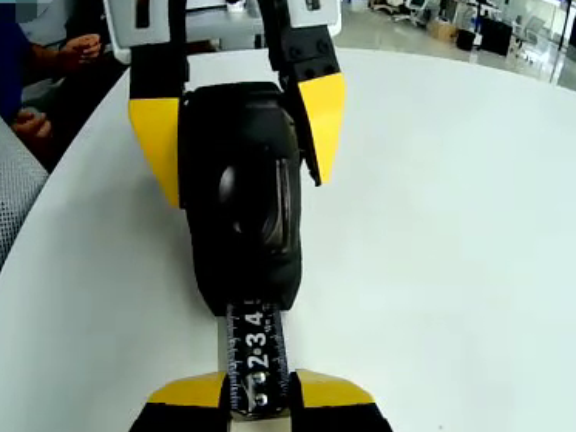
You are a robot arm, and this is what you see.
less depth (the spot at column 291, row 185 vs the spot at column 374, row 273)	the spot at column 291, row 185
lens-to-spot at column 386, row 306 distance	0.152m
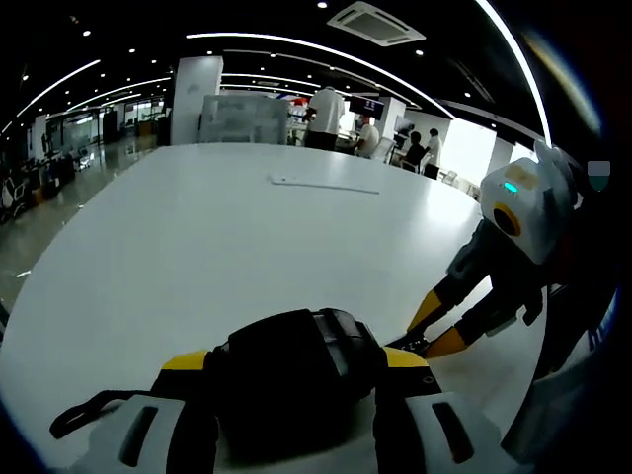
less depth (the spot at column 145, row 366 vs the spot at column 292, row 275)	the spot at column 145, row 366
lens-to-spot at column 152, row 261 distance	0.197m
